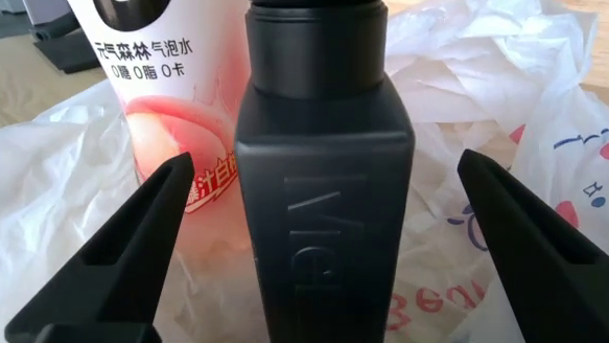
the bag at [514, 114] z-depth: 0.19 metres
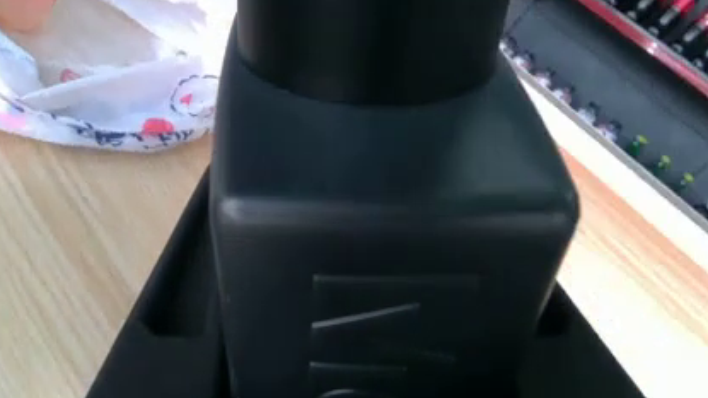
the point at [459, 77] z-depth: 0.07 metres
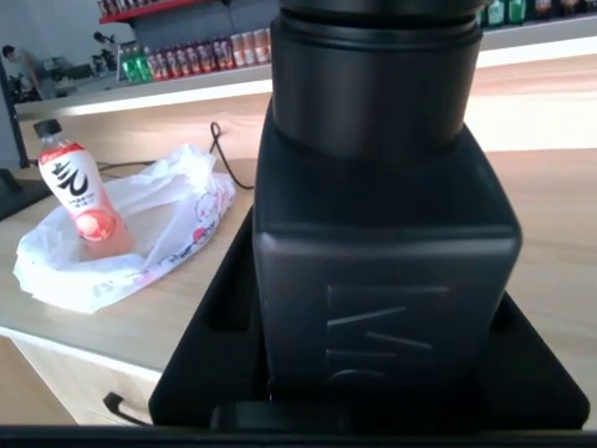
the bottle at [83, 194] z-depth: 0.57 metres
